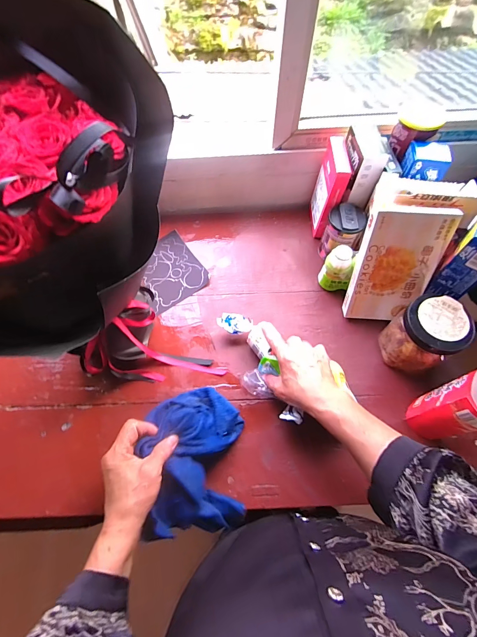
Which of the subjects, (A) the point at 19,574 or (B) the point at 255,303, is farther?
(A) the point at 19,574

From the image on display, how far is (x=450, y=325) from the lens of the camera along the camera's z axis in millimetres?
441

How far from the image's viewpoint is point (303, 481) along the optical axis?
0.466m

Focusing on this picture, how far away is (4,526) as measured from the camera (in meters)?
0.506

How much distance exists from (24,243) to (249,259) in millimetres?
448

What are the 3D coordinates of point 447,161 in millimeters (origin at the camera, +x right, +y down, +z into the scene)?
(318, -240, 476)

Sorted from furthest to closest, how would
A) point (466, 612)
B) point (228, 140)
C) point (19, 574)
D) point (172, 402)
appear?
point (19, 574), point (228, 140), point (172, 402), point (466, 612)

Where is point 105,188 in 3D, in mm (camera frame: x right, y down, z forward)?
(-105, -103, 244)

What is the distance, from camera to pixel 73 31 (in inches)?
10.47

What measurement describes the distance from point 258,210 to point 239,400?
0.415 m

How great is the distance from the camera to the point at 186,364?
0.532 m

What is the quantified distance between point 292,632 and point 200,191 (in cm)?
66.8

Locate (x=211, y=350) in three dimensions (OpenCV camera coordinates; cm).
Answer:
(-4.6, 5.4, 54.9)

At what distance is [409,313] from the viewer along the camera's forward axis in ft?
1.488

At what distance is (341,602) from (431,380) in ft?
1.297

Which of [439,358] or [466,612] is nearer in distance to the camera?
[466,612]

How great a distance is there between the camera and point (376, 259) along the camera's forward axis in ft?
1.571

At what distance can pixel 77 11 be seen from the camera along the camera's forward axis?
0.253 metres

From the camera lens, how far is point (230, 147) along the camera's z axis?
24.43 inches

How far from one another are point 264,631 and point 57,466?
39.5cm

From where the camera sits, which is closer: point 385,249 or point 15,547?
point 385,249

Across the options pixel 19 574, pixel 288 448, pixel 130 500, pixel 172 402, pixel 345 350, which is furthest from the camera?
pixel 19 574

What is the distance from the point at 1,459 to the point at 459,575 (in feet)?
1.908
